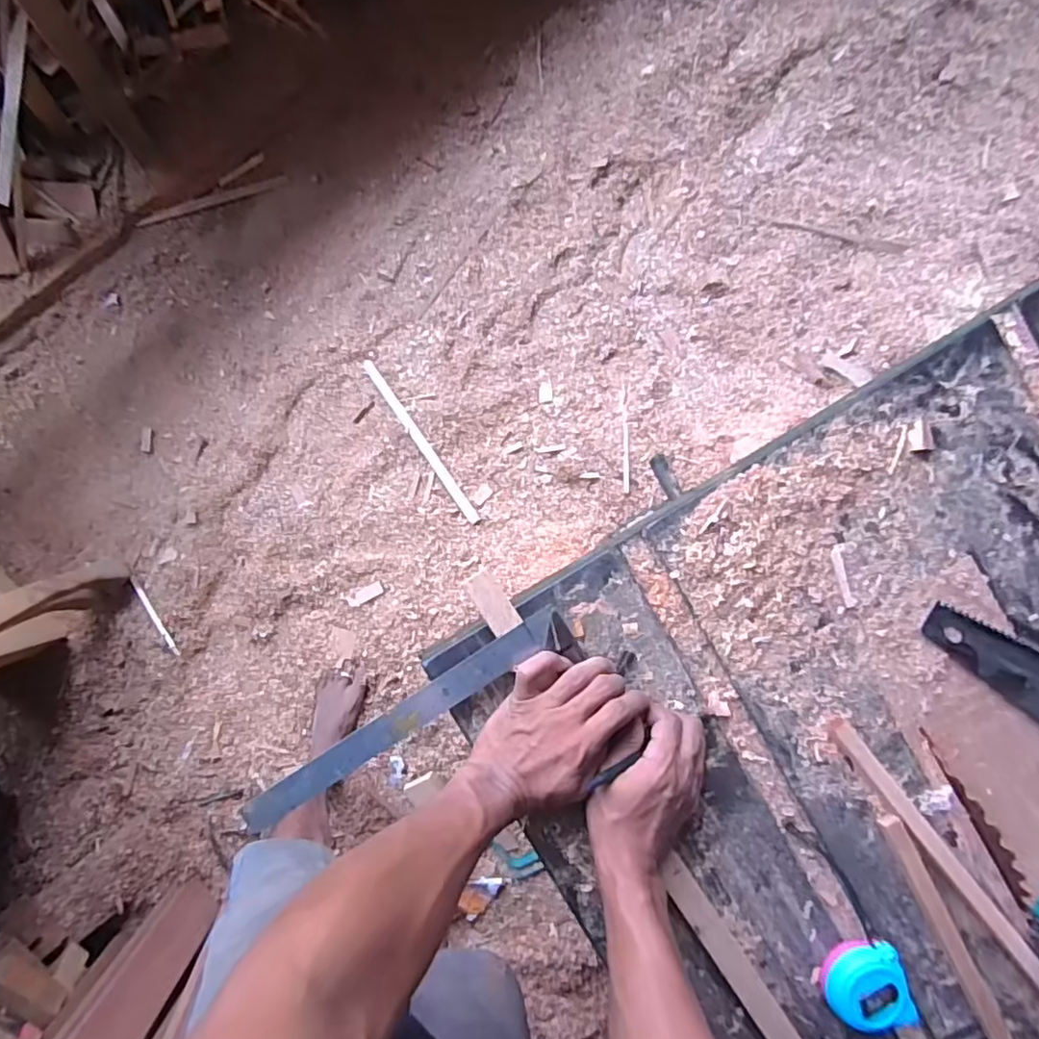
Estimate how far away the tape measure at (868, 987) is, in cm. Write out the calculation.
Edges: (815, 983), (908, 983)
True size ≈ 7.8 cm
Size in pixels = 908 - 815 = 93 px
Focal length ≈ 610 px
Depth = focal length × true size / size in pixels = 610 × 7.8 / 93 = 51.2 cm
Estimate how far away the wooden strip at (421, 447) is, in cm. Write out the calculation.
Edges: (365, 360), (477, 524)
True size ≈ 37.0 cm
Size in pixels = √((477 - 365)² + (524 - 360)²) = 199 px
Depth = focal length × true size / size in pixels = 610 × 37.0 / 199 = 113.4 cm
